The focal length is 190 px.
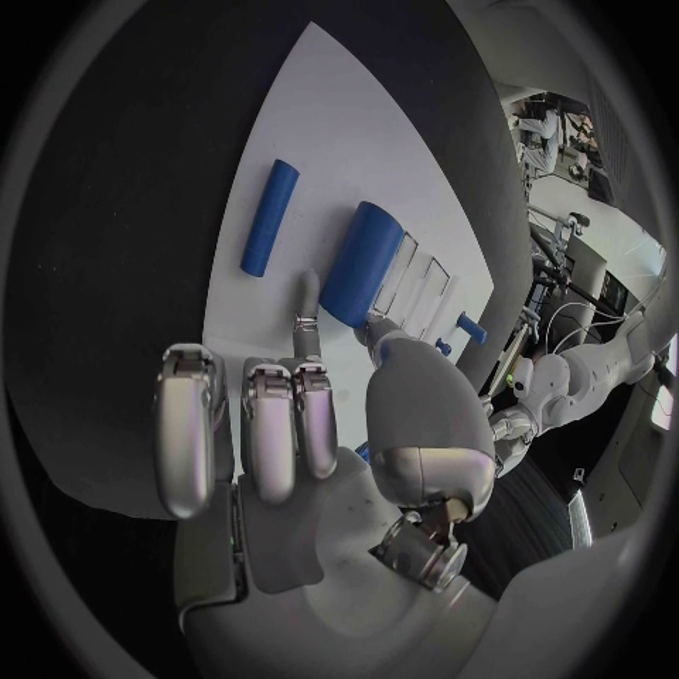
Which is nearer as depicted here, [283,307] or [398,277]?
[283,307]

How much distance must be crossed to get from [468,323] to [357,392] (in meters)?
0.170

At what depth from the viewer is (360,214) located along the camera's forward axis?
10.6 cm

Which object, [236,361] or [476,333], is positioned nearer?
[236,361]

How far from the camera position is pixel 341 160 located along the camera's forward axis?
9.9cm

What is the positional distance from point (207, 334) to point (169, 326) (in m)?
0.028

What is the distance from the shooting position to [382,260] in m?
0.110

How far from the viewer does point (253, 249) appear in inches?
3.54

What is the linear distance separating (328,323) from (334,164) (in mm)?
91

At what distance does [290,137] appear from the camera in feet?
0.269

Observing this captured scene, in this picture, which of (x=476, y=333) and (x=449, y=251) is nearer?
(x=449, y=251)

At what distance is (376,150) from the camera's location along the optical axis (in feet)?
0.341

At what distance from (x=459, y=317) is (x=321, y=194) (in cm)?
22.7

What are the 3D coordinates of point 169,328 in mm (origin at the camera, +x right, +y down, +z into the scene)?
(-110, -5, 98)

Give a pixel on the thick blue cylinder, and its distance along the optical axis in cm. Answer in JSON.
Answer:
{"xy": [360, 262], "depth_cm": 10.9}

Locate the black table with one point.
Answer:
[128, 211]

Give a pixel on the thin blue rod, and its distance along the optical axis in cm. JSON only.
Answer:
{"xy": [269, 217], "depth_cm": 8.5}

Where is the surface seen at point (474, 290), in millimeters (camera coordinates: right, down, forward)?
(210, -58, 239)

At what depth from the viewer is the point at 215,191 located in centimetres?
8.1

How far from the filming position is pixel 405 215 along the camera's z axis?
0.444ft
